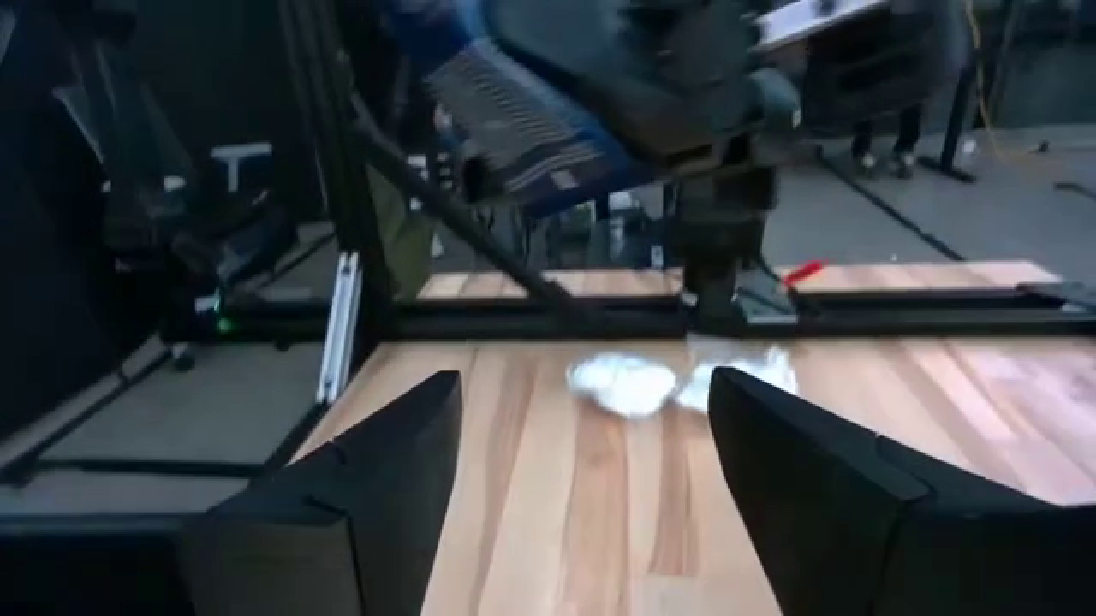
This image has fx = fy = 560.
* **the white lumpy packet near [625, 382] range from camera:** 19 inches
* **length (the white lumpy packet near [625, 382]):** 3 inches
